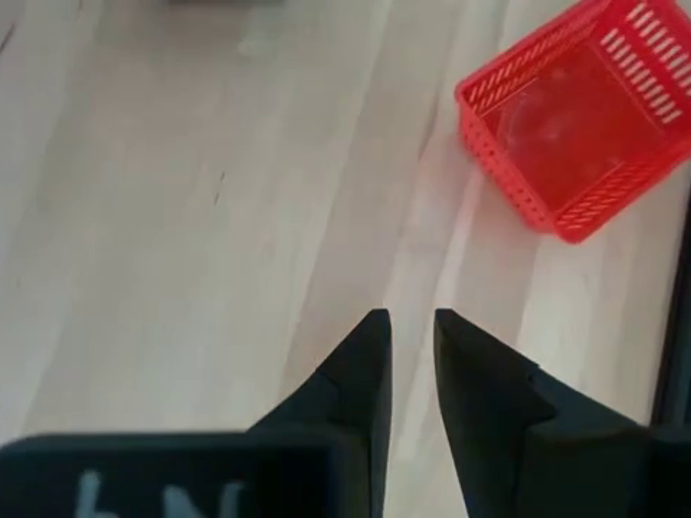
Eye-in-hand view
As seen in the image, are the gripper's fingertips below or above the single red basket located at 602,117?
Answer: below
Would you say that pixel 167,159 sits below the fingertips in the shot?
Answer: no
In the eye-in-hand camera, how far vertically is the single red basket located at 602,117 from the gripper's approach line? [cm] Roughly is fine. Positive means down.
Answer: -3
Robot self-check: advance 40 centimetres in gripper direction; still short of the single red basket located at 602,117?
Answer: no
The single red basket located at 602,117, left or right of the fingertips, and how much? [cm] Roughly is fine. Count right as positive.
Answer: 15
